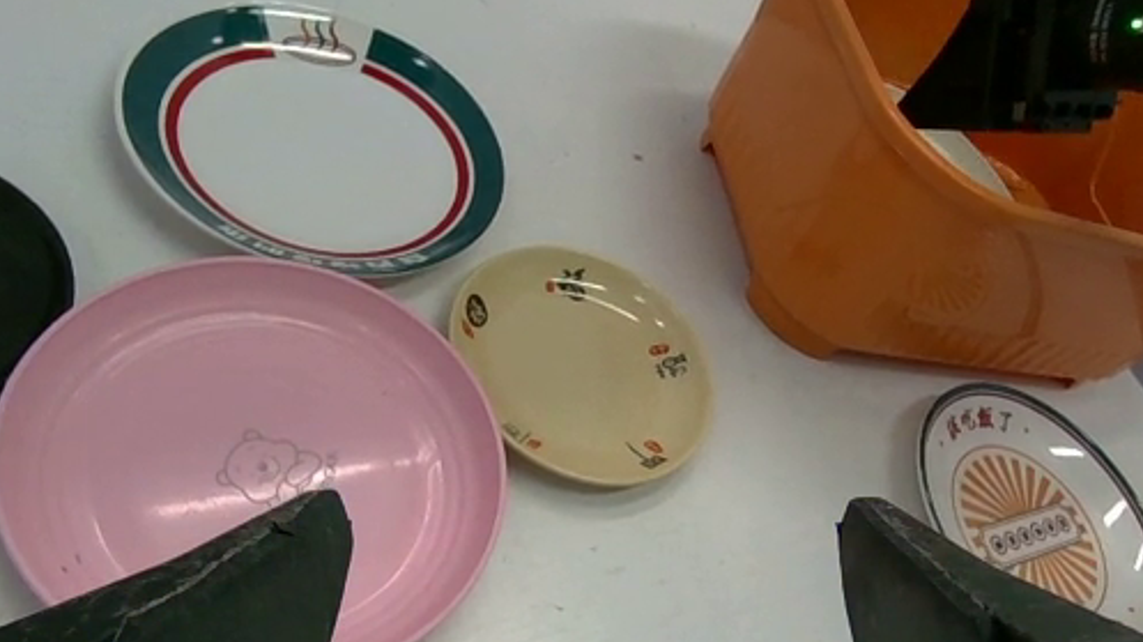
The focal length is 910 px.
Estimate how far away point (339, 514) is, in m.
0.148
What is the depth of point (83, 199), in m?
0.424
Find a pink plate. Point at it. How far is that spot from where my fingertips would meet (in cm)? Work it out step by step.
Where the fingertips would meet: pixel (589, 515), depth ≈ 14.9 cm
Pink plate: pixel (226, 440), depth ≈ 39.3 cm
Forward = object depth - fingertip depth = 39.3 - 14.9 = 24.4 cm
Right of the fingertips ≈ -16.7 cm
Down from the fingertips ≈ -0.5 cm
Straight-line distance = √(forward² + right² + down²) = √(24.4² + (-16.7)² + (-0.5)²) = 29.6 cm
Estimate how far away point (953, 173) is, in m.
0.438
